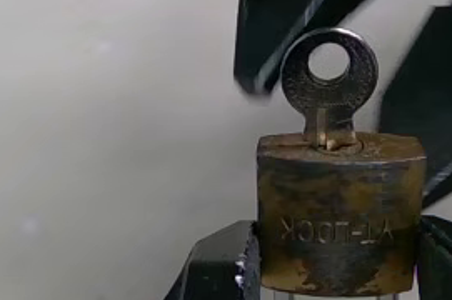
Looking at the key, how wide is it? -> 0.013 metres.
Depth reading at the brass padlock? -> 0.093 metres.
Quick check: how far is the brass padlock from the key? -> 0.018 metres.
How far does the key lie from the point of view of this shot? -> 0.094 metres.
